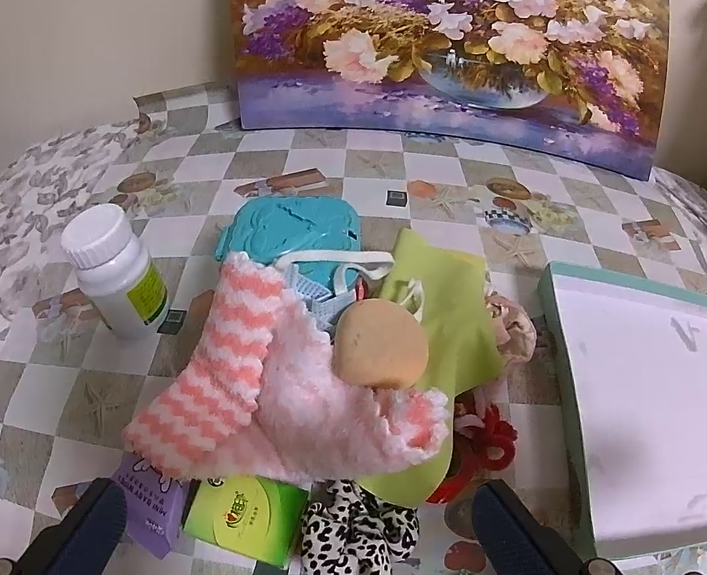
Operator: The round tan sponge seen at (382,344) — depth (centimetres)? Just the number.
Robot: 20.2
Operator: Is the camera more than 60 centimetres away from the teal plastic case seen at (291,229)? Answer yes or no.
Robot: No
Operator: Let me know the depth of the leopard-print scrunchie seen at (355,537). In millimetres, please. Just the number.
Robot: 179
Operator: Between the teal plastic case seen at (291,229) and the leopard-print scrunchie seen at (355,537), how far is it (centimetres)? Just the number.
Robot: 17.9
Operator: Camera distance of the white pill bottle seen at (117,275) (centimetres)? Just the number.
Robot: 24.8
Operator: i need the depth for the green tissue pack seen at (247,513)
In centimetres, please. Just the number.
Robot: 19.4
